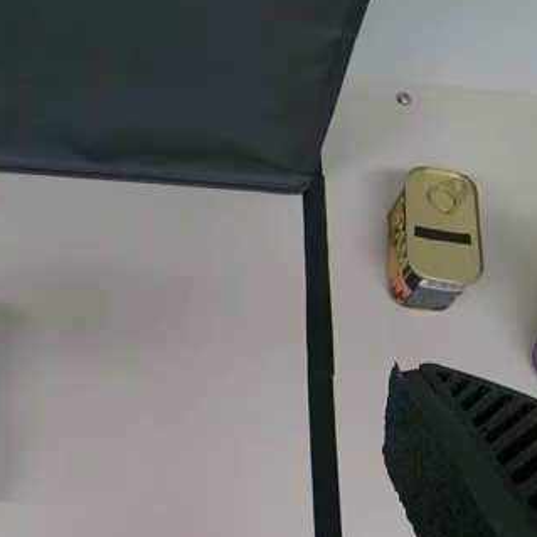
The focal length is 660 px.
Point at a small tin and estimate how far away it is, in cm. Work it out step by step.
Pixel: (433, 246)
Endpoints: (435, 169), (435, 308)
Apparent size = 308 - 169 = 139 px
Real size ≈ 10.8 cm
Distance = focal length · real size / apparent size = 660 · 10.8 / 139 = 51.3 cm
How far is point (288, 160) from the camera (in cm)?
51.6
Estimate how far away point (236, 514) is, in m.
0.430
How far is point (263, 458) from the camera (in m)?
0.447
